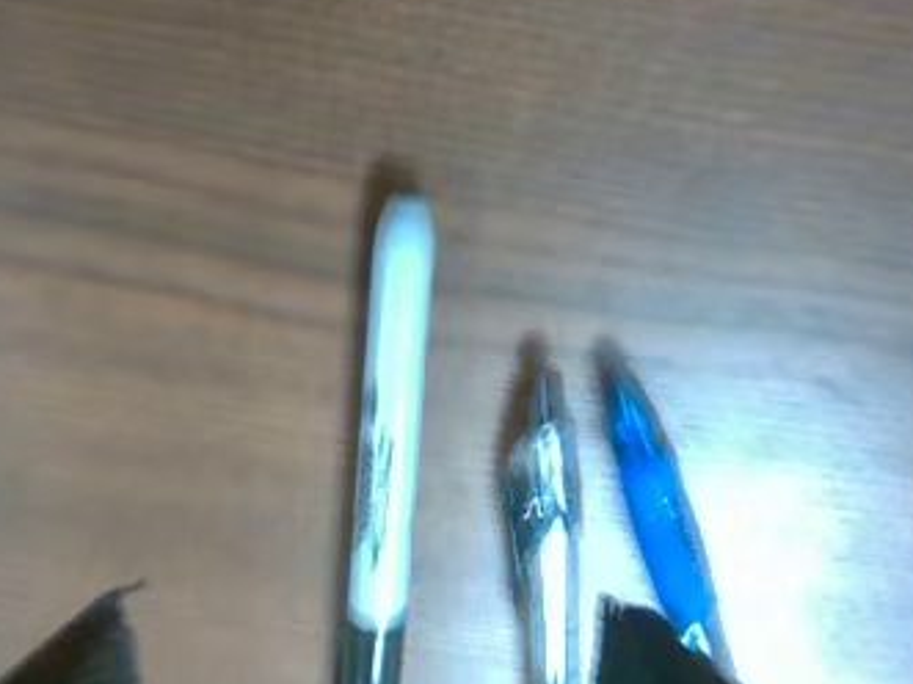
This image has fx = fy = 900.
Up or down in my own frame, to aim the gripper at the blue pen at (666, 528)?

Down

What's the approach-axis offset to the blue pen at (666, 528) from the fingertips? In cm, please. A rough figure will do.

7 centimetres

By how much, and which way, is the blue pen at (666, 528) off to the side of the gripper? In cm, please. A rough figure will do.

Right by 6 centimetres

